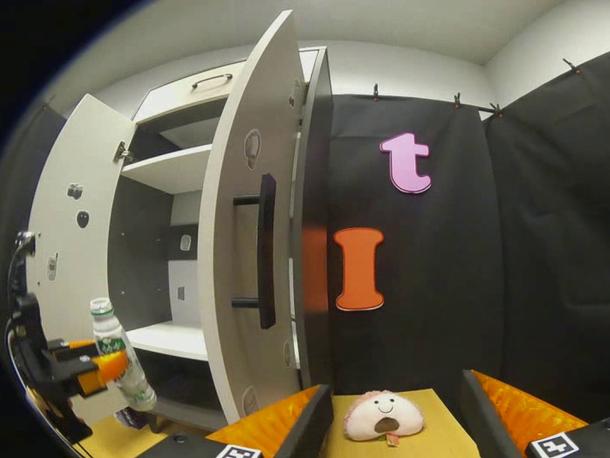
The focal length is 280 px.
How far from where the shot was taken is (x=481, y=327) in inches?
29.54

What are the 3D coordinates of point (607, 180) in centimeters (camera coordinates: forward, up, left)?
(40.7, 21.8, -82.6)

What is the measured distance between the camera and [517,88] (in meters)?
1.297

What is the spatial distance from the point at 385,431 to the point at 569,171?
1.068 metres

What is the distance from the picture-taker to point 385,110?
1023mm

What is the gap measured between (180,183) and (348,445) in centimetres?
90.8

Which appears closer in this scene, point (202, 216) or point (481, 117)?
point (202, 216)

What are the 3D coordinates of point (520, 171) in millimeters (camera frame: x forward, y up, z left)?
(779, 286, -783)

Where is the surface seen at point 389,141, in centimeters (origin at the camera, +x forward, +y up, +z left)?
(97.1, 39.3, -30.0)

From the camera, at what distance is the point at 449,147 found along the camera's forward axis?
942mm

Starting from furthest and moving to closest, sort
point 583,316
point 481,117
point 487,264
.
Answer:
point 481,117 > point 487,264 > point 583,316

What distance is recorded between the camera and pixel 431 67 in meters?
1.710

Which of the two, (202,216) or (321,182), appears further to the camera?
(321,182)

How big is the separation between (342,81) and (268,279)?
1980mm

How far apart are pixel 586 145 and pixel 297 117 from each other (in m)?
0.867

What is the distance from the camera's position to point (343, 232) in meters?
0.919

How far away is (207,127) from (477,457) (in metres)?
1.194

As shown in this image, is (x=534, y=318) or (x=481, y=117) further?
(x=481, y=117)

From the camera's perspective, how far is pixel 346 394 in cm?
79.6

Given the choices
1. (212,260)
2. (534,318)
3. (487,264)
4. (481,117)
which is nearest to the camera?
(212,260)

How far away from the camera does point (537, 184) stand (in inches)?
27.25

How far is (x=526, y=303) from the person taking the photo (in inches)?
25.98

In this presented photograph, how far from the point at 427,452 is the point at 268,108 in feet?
2.758
